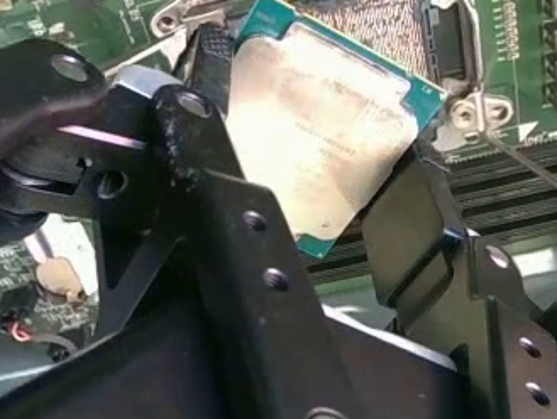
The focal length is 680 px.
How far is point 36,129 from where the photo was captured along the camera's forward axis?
9.1cm

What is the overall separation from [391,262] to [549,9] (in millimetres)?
105

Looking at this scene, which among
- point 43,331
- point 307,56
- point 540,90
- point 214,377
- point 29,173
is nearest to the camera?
point 214,377

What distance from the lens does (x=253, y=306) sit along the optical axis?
7.3 centimetres

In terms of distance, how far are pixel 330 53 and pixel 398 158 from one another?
0.030m

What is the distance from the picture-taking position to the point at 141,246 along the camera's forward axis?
0.330 feet

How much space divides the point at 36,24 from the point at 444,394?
162 mm

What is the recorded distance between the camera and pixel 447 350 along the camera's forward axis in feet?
0.342

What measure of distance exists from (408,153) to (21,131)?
85 mm

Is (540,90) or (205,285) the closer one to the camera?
(205,285)

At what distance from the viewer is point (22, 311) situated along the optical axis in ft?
0.807

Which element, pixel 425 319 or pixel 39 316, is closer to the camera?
pixel 425 319

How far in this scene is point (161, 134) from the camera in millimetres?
101

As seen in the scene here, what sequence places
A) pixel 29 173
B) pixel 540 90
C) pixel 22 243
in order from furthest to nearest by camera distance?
pixel 22 243
pixel 540 90
pixel 29 173

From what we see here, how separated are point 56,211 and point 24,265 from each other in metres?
0.160

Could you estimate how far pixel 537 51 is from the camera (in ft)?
0.675

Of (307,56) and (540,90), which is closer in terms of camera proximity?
(307,56)

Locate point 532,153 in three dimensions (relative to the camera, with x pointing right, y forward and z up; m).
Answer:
(0.085, 0.227, 0.019)

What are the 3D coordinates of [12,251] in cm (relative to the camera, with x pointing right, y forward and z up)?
(-9.7, 24.5, -1.5)

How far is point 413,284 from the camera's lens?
0.424 feet

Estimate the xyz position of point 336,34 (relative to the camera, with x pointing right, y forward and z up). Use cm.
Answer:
(1.1, 13.2, 3.5)

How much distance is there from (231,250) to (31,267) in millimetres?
191

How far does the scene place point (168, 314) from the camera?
7.7cm
